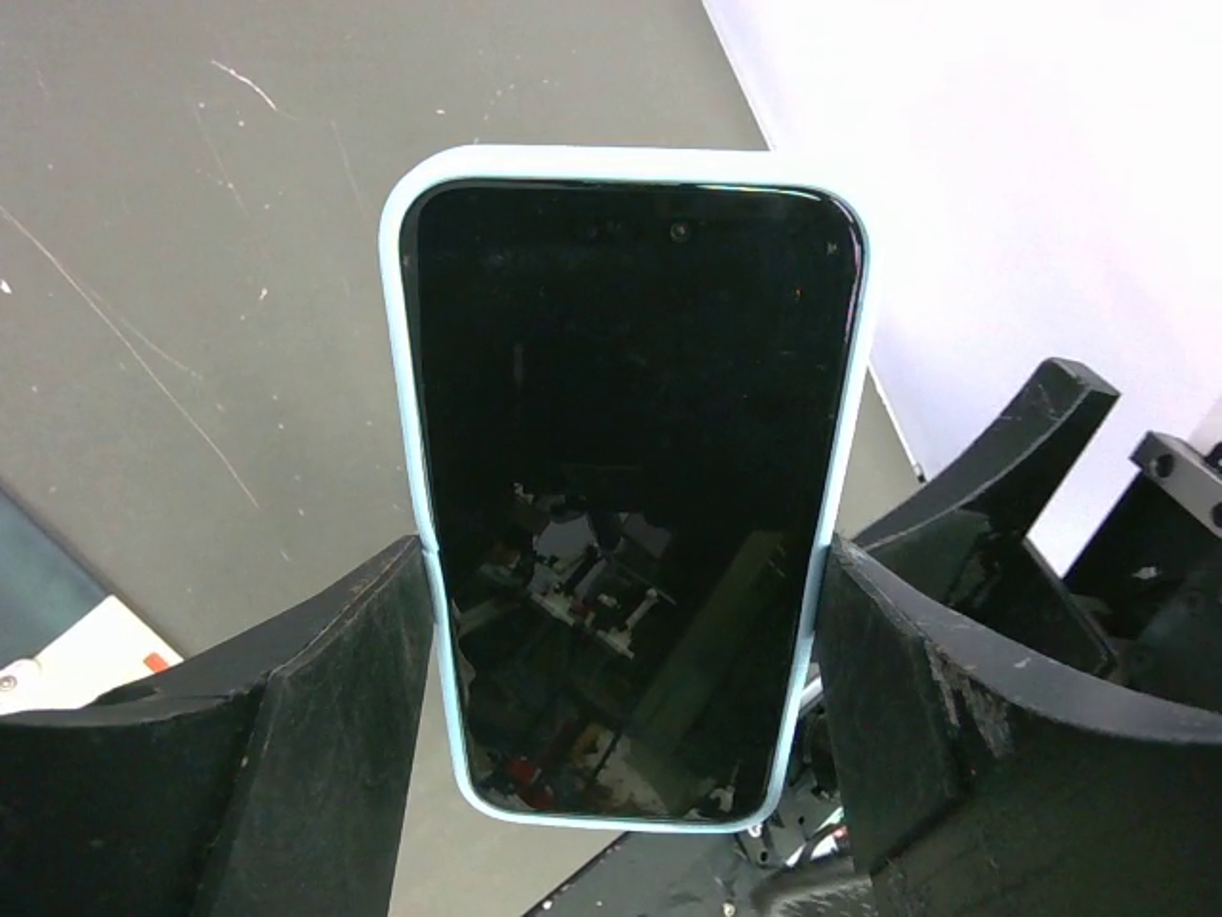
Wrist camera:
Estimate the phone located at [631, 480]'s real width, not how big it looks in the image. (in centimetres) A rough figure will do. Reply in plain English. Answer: The width across the phone located at [631, 480] works out to 7 centimetres.
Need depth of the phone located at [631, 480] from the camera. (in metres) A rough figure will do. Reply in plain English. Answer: From the viewpoint of this photo, the phone located at [631, 480] is 0.13 metres away.
